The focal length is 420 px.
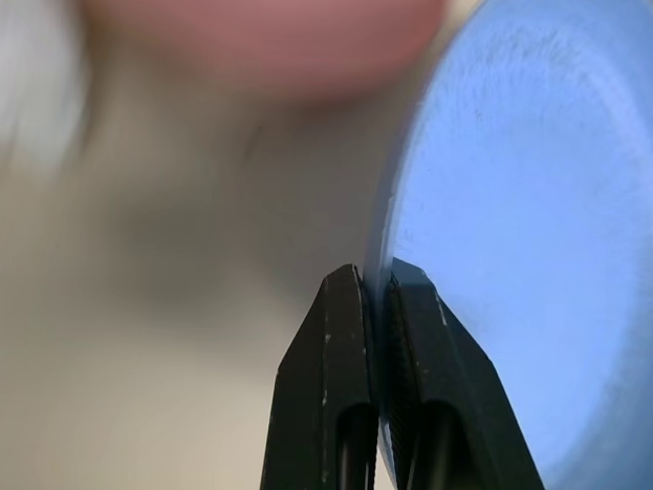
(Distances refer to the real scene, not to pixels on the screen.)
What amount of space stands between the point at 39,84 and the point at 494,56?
0.434 ft

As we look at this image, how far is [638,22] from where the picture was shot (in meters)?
0.150

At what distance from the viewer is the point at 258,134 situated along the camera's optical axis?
0.168 metres

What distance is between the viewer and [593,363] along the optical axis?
16.2cm

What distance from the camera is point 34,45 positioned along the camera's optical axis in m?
0.112

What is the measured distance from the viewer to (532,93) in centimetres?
13.6

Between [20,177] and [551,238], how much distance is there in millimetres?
175

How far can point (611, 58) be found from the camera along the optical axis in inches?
6.06

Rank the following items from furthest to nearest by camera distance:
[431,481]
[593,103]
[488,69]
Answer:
[593,103] → [488,69] → [431,481]

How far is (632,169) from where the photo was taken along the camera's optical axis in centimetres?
17.6

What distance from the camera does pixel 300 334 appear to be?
71 mm

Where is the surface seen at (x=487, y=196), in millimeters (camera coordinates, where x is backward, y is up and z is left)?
(-126, 15, -49)

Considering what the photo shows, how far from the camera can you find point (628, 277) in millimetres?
175

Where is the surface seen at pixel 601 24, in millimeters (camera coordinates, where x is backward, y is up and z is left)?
(-146, 78, -97)

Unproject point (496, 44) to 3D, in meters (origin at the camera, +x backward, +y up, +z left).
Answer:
(-0.122, 0.059, -0.050)

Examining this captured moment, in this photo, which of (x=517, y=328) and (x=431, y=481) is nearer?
(x=431, y=481)

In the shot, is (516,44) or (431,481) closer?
(431,481)

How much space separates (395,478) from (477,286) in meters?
0.063

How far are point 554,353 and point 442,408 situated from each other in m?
0.108

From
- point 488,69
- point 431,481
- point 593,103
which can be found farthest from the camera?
point 593,103

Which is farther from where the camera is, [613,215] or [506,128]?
[613,215]

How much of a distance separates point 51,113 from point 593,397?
0.701 feet
